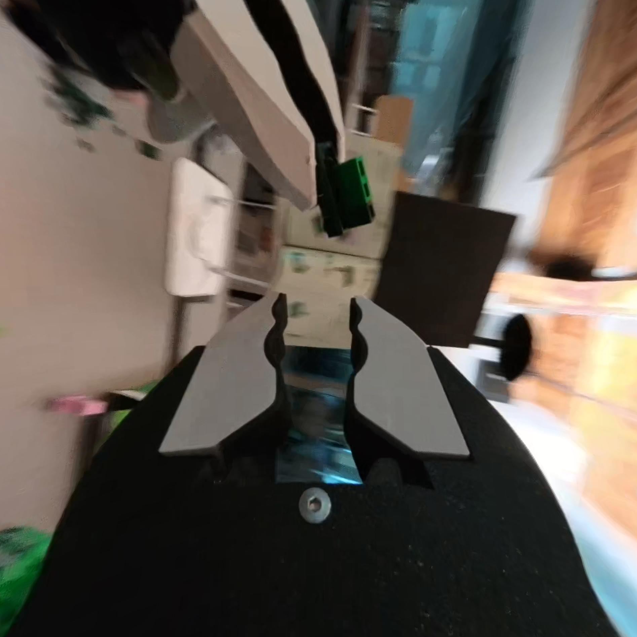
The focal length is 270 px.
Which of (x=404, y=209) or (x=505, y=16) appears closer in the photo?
(x=404, y=209)

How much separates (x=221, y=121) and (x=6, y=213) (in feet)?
0.957

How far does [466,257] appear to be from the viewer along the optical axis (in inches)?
20.70

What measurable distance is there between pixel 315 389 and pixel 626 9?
19.259 feet

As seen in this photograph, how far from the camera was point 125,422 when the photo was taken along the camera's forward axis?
0.067m

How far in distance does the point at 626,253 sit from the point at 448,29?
11.760ft

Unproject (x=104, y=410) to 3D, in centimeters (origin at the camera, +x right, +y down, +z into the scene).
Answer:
(-29.5, 12.8, 37.7)

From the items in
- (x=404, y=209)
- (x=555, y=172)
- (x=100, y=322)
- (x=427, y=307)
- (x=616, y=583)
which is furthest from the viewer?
(x=555, y=172)

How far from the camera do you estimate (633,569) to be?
62.69 inches

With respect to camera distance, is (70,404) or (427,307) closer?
(70,404)

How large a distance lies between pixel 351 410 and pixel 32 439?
40.1cm

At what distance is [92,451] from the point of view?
0.371 metres

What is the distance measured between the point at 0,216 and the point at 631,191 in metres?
3.648

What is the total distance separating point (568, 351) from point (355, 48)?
359.7cm

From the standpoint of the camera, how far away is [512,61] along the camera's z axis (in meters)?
3.415

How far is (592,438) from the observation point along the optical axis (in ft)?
7.816

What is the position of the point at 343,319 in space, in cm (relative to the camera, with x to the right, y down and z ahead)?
(5.1, 0.2, 53.5)

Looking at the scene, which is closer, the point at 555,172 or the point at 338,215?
the point at 338,215

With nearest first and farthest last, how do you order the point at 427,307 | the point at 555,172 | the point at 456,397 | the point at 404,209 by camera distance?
the point at 456,397, the point at 404,209, the point at 427,307, the point at 555,172

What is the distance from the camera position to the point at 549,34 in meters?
3.280

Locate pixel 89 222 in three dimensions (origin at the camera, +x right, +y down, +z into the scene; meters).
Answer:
(-0.261, -0.110, 0.309)

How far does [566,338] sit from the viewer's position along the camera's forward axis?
313.7 centimetres

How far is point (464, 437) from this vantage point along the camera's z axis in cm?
6.5
